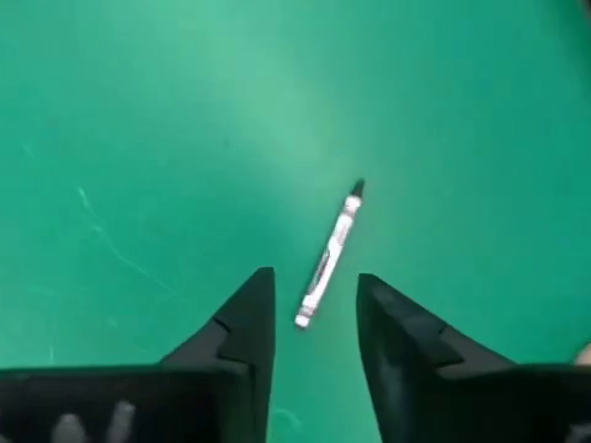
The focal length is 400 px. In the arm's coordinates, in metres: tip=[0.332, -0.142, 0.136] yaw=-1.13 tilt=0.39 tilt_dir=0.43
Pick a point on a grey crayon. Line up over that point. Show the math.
Grey crayon: pixel (330, 257)
Where the gripper would land: (299, 263)
Gap right in the image: about 0.017 m
Gap up in the image: about 0.003 m
Image right, in the arm's axes = (cos(yaw), sin(yaw)) = (cos(-1.13), sin(-1.13)) = (0.427, -0.904)
Image up, in the arm's axes = (-sin(yaw), cos(yaw)) = (0.904, 0.427)
Move = gap right * image right + gap up * image up = 0.017 * (0.427, -0.904) + 0.003 * (0.904, 0.427) = (0.010, -0.014) m
New position = tip + move = (0.332, -0.142) + (0.010, -0.014) = (0.342, -0.156) m
Length of the move = sqrt(0.010^2 + (-0.014)^2) = 0.017 m
Lined up before moving (within 0.02 m)? 0.017 < 0.02, so yes
